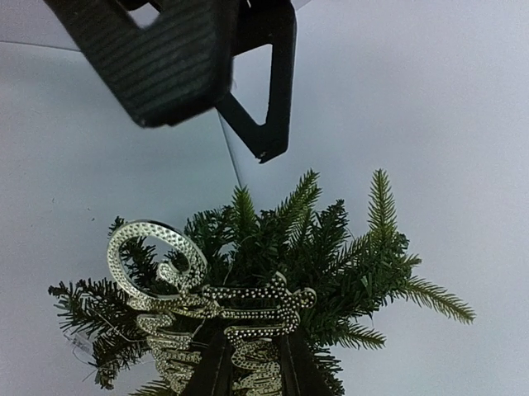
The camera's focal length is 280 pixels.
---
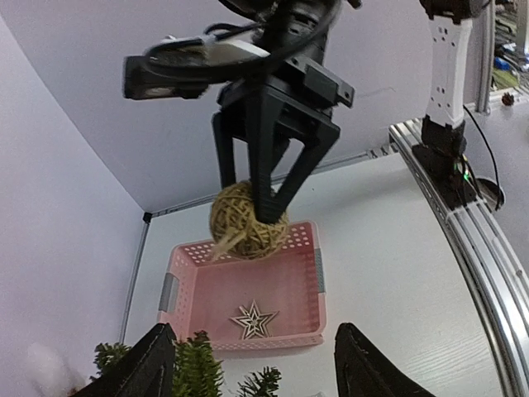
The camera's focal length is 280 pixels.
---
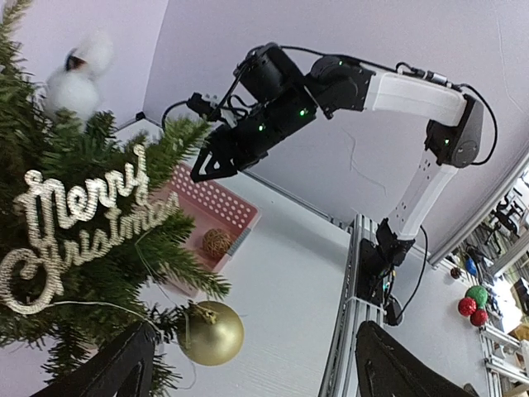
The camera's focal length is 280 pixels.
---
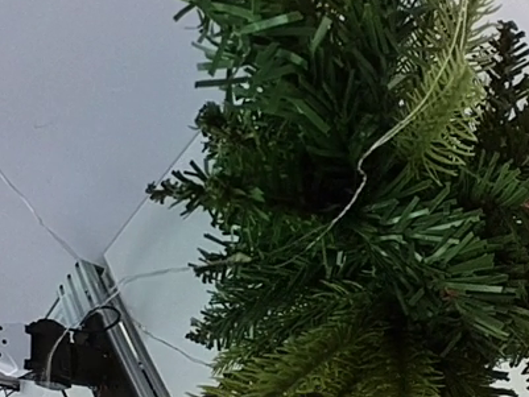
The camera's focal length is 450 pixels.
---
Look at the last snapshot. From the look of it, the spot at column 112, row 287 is 708 millimeters from the camera.
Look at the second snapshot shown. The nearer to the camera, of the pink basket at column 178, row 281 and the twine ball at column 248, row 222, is the twine ball.
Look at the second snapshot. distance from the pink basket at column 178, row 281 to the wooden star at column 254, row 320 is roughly 171 millimeters
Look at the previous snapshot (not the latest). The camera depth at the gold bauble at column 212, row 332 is 198 millimeters.
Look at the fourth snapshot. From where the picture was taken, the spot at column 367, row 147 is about 123 millimeters away.
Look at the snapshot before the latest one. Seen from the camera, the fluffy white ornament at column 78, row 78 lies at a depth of 119 millimeters.
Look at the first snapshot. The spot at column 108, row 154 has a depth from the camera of 456 millimeters.
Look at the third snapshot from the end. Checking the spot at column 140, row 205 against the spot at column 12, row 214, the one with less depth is the spot at column 12, row 214.
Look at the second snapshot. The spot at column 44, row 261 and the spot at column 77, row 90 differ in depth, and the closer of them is the spot at column 44, row 261.
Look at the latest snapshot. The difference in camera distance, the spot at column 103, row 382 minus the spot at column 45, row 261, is -92 millimeters.
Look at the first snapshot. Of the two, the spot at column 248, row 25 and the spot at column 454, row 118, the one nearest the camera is the spot at column 248, row 25.
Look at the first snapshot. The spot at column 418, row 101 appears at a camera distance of 442 millimeters.
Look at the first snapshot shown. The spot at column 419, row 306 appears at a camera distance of 466 millimeters.
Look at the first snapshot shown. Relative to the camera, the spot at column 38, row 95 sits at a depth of 372 millimeters.
